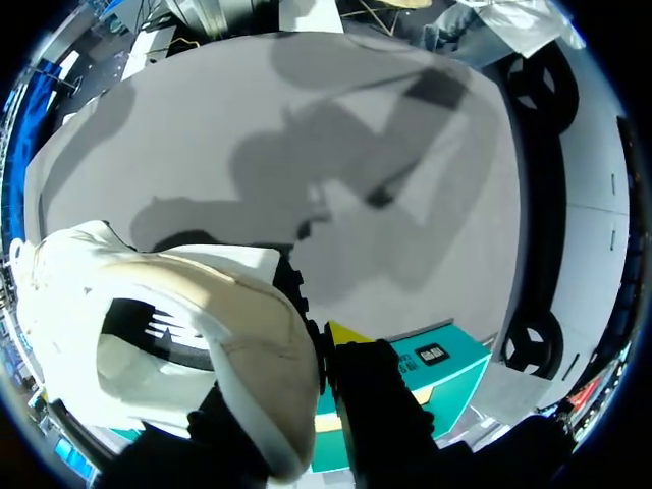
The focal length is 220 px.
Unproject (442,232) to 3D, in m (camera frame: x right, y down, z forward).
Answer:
(0.232, -0.021, 0.360)

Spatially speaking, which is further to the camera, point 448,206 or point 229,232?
point 448,206

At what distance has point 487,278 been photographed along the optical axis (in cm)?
40.3

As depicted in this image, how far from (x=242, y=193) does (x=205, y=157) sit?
88 mm

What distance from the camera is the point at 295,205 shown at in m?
0.315

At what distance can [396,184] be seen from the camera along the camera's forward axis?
0.331 metres

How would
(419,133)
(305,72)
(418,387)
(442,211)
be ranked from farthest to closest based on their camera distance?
(442,211) > (419,133) > (305,72) > (418,387)

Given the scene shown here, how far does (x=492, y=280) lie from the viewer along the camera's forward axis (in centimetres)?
40.9

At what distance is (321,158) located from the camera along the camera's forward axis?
0.307 m

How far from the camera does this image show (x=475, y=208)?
0.364 meters

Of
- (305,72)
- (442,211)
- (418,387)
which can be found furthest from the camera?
(442,211)

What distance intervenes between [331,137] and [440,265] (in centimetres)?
30.6

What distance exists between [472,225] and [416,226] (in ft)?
0.504

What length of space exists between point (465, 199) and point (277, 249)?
37.1 cm

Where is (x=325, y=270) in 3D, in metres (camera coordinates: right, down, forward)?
(0.009, 0.042, 0.338)

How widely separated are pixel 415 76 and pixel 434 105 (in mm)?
70

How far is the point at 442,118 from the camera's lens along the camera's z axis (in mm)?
320

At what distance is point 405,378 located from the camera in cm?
27.9

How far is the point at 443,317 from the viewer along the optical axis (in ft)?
1.301

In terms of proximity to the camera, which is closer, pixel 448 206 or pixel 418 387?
pixel 418 387

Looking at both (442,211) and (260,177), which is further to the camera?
(442,211)

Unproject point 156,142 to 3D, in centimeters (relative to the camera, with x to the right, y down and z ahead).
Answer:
(-27.8, -17.3, 25.8)

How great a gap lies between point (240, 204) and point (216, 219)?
45 mm
